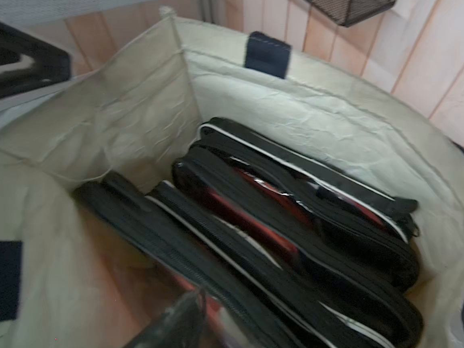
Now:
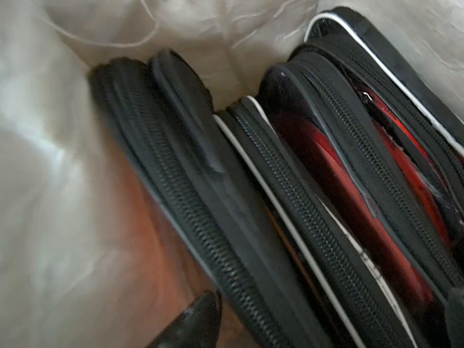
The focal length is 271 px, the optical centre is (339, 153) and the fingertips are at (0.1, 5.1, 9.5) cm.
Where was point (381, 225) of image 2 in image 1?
[256, 221]
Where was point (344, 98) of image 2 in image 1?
[215, 164]
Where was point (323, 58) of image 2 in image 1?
[201, 148]
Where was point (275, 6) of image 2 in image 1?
[175, 130]
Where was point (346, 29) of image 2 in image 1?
[215, 128]
